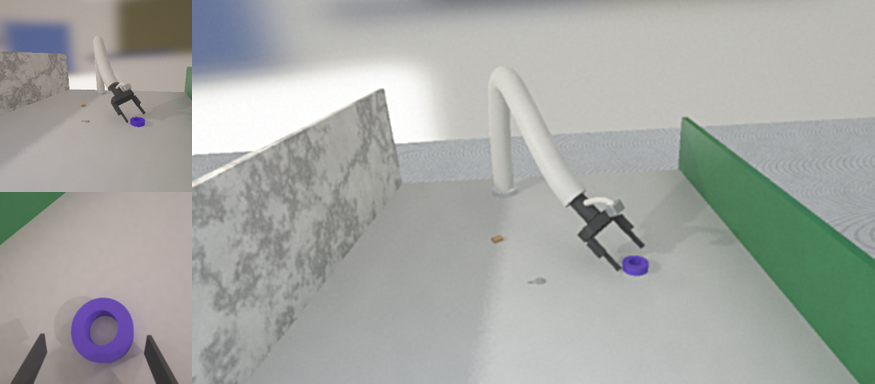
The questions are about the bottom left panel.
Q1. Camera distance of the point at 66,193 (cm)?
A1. Approx. 31.4 cm

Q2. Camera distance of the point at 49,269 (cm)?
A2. Approx. 20.6 cm

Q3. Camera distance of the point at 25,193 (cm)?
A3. Approx. 26.3 cm

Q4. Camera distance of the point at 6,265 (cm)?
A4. Approx. 23.8 cm

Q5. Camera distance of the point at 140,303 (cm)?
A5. Approx. 14.5 cm

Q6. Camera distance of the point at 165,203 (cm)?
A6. Approx. 21.1 cm

